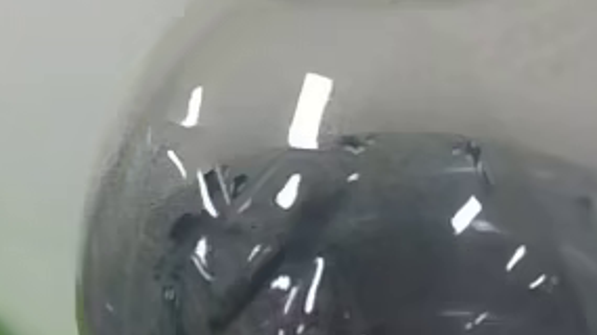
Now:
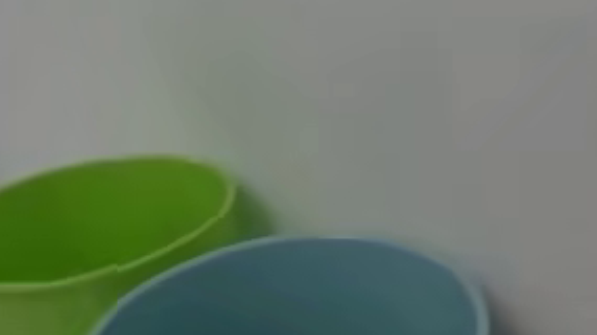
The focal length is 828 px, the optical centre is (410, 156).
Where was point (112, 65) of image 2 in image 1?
out of view
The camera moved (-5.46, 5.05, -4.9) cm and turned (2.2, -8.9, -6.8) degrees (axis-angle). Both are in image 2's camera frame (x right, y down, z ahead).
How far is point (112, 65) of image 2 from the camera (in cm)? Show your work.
In image 1: out of view, so can't triangulate
Estimated depth ≈ 58.3 cm
